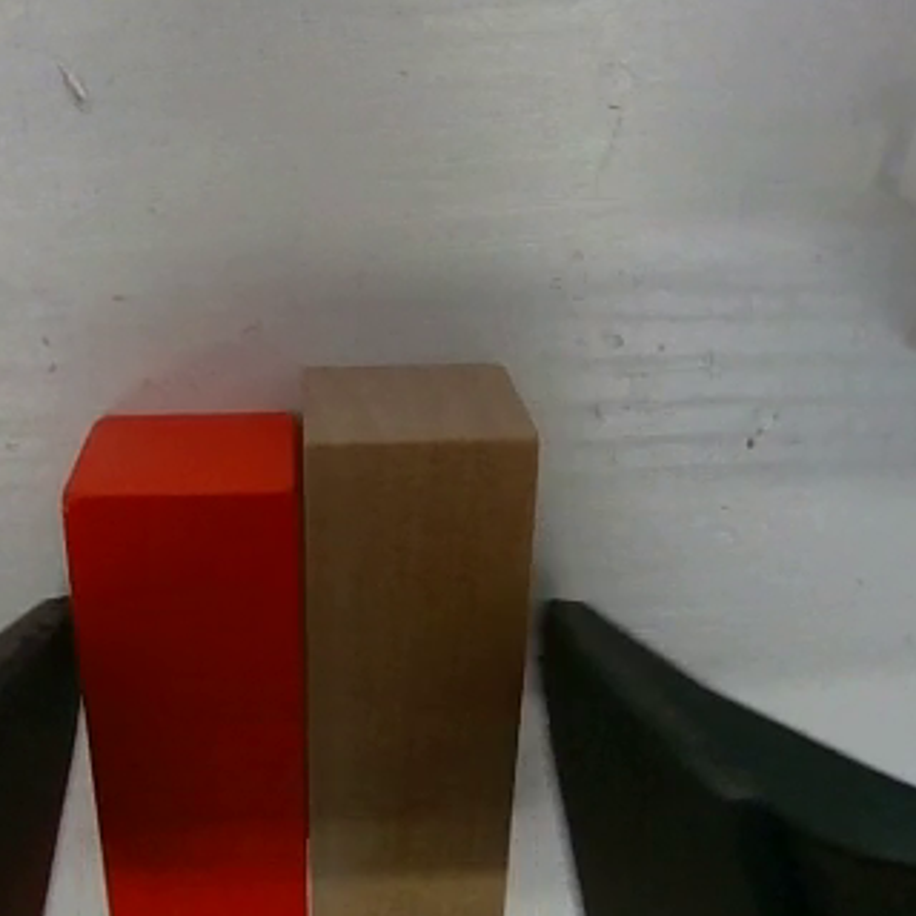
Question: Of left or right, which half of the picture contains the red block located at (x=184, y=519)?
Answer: left

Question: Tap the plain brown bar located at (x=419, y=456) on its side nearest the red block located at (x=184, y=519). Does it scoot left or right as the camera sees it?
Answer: right

